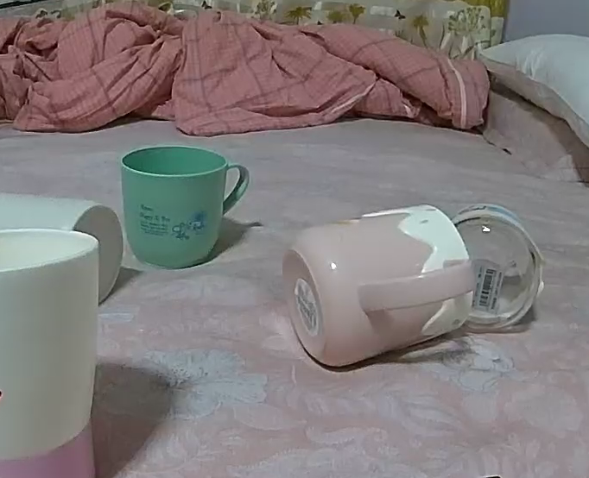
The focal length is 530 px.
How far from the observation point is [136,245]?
1.451ft

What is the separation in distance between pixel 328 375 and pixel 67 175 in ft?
1.852

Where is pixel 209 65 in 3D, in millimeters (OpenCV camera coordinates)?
(-180, -393, 1134)

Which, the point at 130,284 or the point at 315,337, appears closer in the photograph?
the point at 315,337

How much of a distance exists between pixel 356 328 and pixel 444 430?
73 mm

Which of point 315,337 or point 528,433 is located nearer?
point 528,433

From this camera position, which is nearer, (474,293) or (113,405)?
(113,405)

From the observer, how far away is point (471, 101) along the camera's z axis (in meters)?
1.164

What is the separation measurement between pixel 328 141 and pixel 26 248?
2.614 feet

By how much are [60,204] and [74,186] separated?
338 mm

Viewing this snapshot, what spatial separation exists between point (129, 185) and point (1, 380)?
290mm

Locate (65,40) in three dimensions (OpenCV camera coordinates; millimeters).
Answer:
(-518, -486, 1107)

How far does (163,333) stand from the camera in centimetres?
31.6

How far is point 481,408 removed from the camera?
0.815 feet

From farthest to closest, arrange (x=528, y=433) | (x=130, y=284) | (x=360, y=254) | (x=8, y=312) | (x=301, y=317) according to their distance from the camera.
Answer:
(x=130, y=284) → (x=301, y=317) → (x=360, y=254) → (x=528, y=433) → (x=8, y=312)

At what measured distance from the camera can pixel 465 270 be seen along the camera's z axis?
0.963 ft

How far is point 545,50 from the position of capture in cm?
96.9

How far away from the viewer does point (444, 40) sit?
4.245 ft

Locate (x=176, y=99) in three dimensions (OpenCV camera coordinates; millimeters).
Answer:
(-248, -309, 1110)

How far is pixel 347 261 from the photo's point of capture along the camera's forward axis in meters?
0.283

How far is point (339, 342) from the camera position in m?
0.280

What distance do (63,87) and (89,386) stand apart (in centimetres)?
104.3

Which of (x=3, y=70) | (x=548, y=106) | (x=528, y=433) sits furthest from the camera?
(x=3, y=70)
